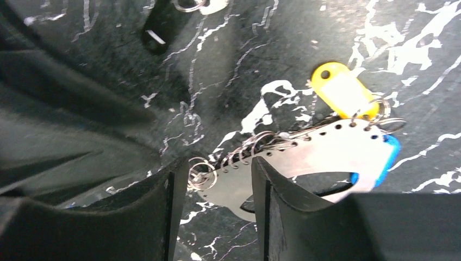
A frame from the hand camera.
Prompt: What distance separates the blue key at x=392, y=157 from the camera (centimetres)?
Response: Around 16.3 centimetres.

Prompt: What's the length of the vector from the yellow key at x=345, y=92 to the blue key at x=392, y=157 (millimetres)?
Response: Around 61 millimetres.

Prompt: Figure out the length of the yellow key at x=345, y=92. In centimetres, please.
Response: Around 5.0 centimetres.

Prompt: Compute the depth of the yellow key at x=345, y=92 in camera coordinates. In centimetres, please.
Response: Around 14.7 centimetres.

